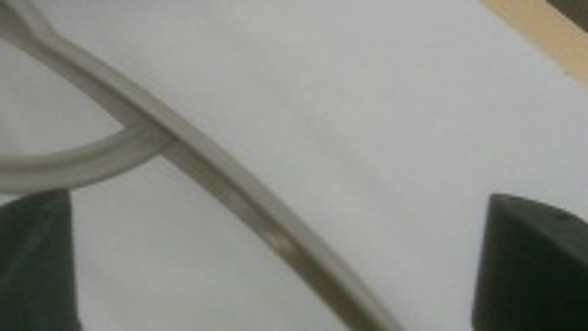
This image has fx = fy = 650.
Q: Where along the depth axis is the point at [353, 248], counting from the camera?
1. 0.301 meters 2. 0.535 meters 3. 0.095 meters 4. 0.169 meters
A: 1
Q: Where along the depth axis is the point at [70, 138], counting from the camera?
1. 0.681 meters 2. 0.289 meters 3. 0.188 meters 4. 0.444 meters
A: 2
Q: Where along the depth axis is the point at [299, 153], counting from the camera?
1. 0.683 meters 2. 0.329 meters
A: 2
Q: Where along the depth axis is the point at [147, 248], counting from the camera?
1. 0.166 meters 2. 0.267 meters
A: 2
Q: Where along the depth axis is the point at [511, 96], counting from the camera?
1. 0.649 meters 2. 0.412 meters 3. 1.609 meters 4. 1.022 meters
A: 2
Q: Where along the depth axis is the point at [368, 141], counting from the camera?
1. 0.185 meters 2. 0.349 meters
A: 2
